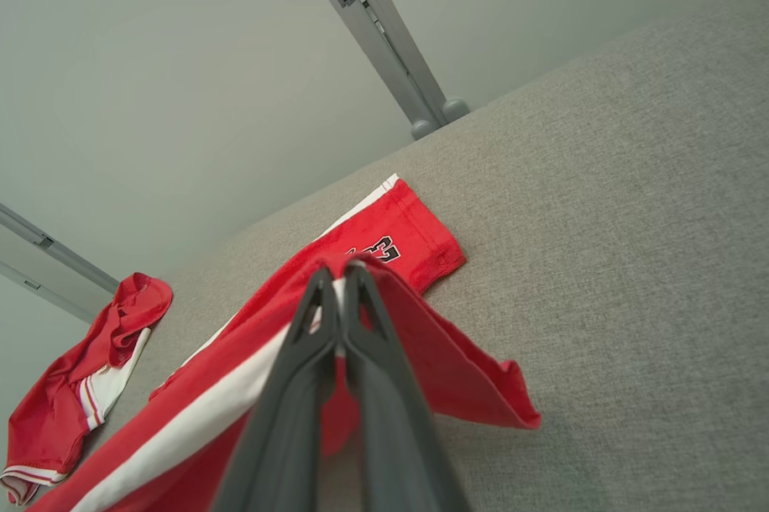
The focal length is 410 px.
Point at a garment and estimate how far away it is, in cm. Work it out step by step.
Position in the image: (63, 408)
Edges: (8, 495), (146, 276)
Size in pixels = sqrt((146 - 8)^2 + (495 - 276)^2) = 259 px
True size: about 31.4 cm
Depth = focal length * true size / size in pixels = 410 * 31.4 / 259 = 49.7 cm
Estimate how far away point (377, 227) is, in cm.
31.8
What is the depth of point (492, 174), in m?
0.30
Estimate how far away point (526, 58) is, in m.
0.57
